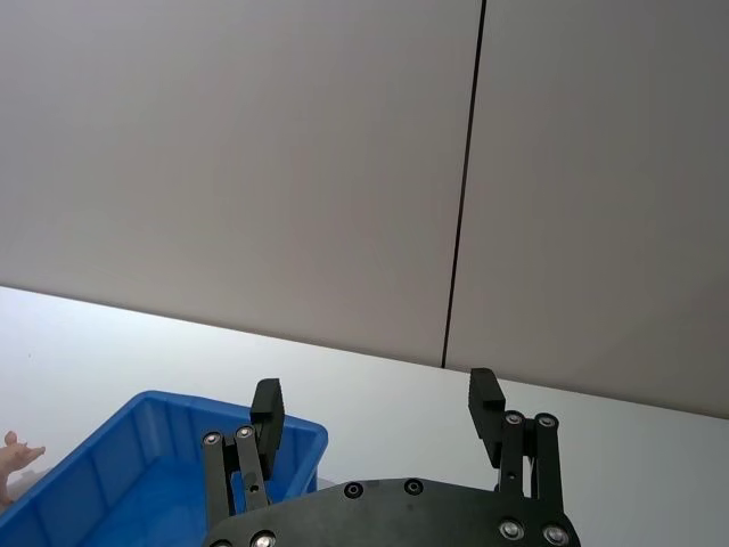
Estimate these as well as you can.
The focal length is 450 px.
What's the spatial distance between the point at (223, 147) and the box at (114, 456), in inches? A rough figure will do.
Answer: 14 inches
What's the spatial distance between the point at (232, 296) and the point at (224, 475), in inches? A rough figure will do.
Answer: 20 inches
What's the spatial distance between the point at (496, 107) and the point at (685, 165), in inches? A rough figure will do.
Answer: 7 inches
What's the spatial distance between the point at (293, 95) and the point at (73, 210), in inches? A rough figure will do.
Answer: 15 inches
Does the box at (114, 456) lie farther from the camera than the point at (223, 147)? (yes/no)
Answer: No
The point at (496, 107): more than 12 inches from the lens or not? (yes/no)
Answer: Yes
